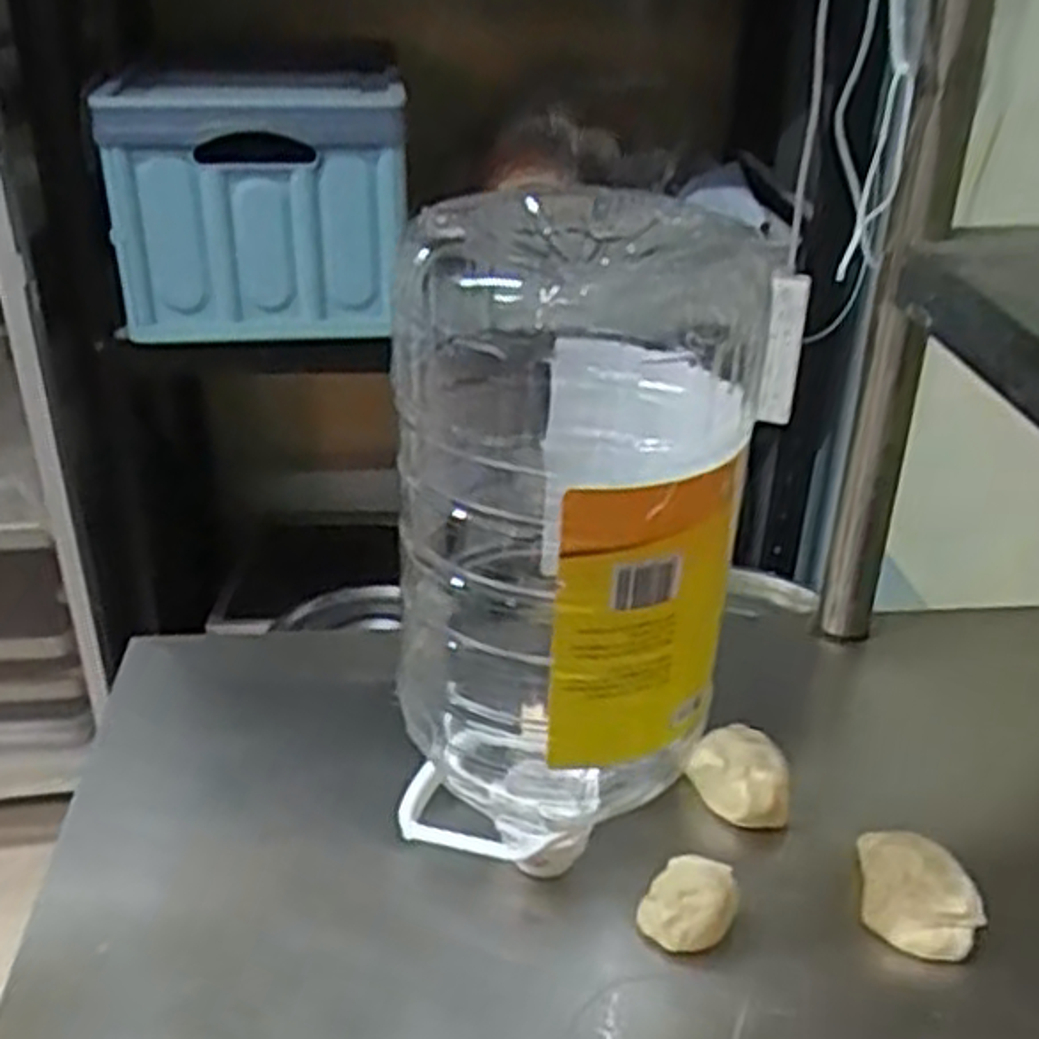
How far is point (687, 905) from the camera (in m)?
0.55
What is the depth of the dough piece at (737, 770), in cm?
64.0
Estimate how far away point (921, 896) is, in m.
0.55
